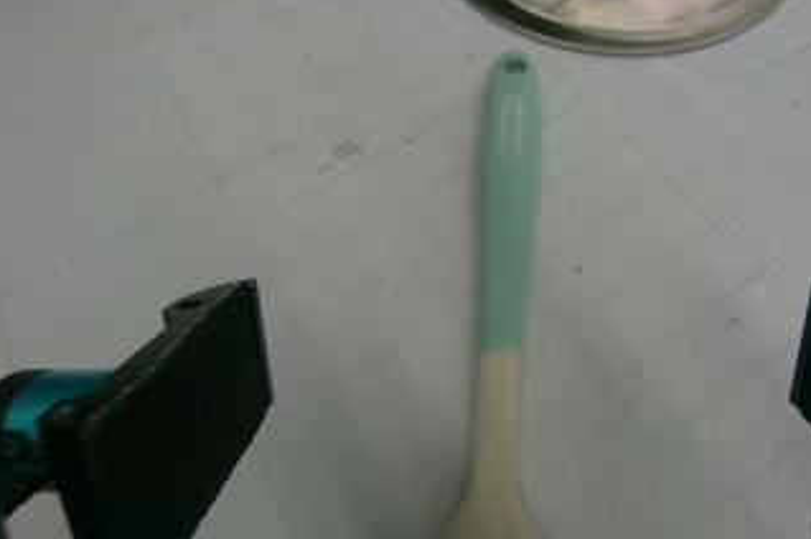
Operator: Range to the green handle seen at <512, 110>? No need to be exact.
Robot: Roughly 7 inches
